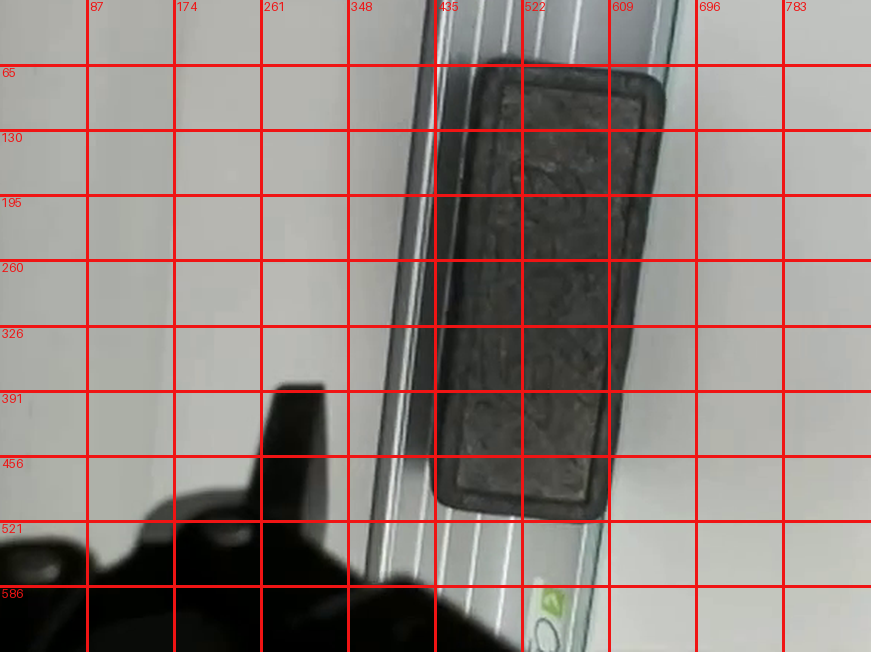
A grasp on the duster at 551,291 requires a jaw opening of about 55 millimetres.
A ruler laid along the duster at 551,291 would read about 133 millimetres.
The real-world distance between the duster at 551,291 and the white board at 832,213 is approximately 84 millimetres.
